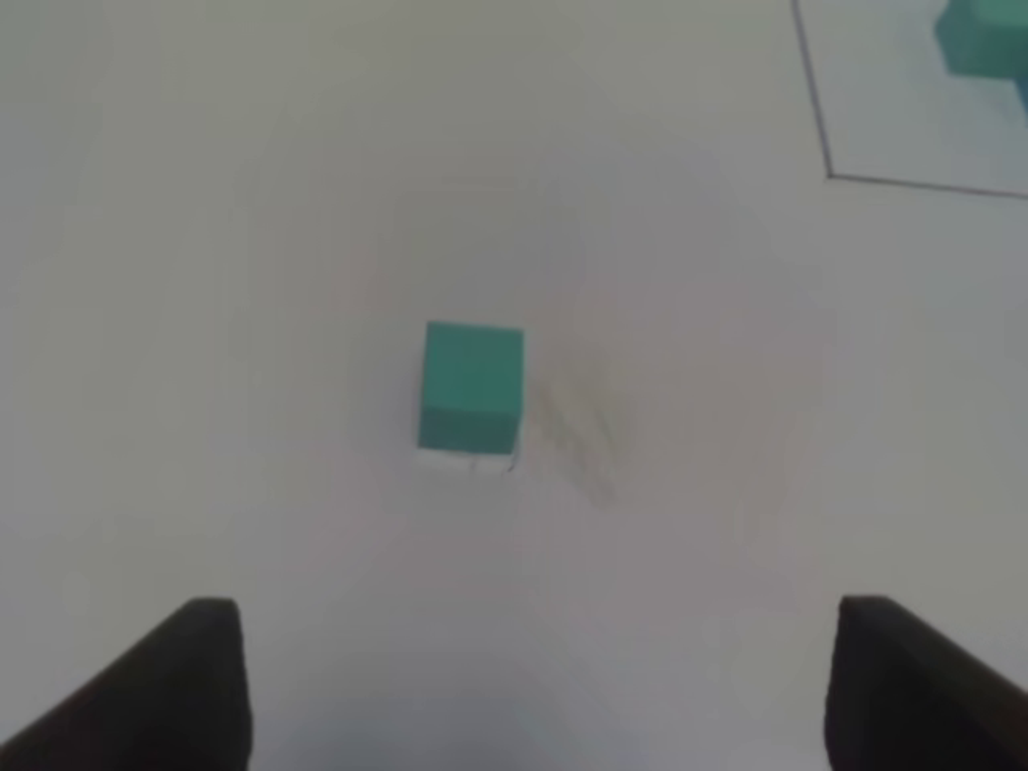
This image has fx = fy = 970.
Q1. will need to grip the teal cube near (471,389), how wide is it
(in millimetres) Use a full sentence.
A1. The teal cube near (471,389) has a width of 39 millimetres.

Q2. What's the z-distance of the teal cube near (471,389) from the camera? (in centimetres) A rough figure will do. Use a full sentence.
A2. The distance from the camera to the teal cube near (471,389) is 38 centimetres.

